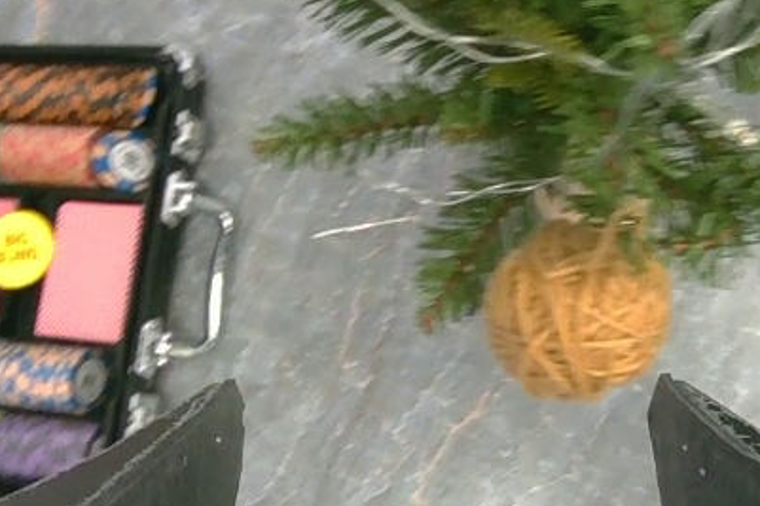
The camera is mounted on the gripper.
[request] To set a sponge in the same half of the image as the twine ball, should the robot put it in the left or right half?
[reply] right
[request] Taking max over x of the image's centre point and the twine ball, which would be picked, the centre or the object?
[reply] the object
